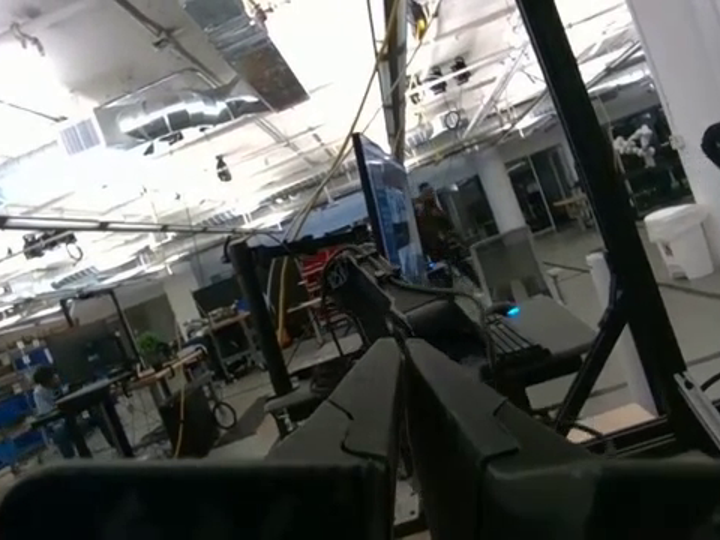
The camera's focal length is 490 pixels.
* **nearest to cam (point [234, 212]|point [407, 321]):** point [407, 321]
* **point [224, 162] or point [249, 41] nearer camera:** point [249, 41]
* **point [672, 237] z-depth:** 4.15 meters
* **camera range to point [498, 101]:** 5.51 meters
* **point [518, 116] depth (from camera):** 5.54 meters
